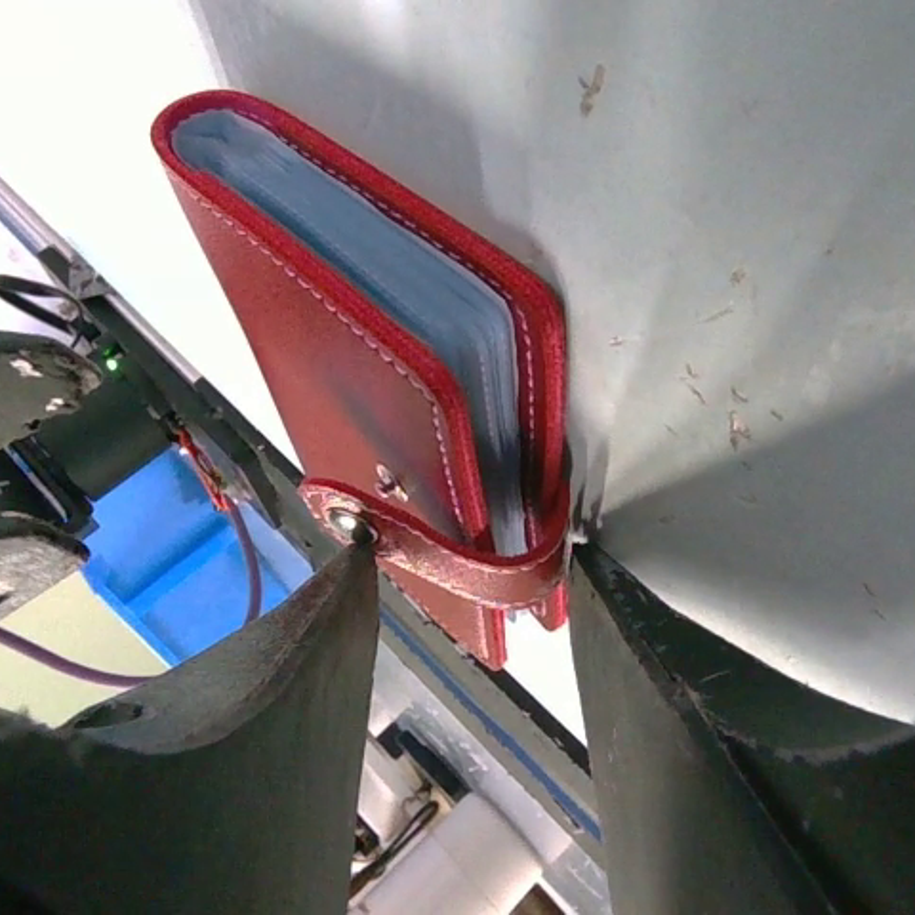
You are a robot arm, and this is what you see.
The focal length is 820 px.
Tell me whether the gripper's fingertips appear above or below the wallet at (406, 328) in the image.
below
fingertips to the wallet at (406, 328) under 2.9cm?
no
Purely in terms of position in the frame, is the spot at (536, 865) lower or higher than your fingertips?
lower
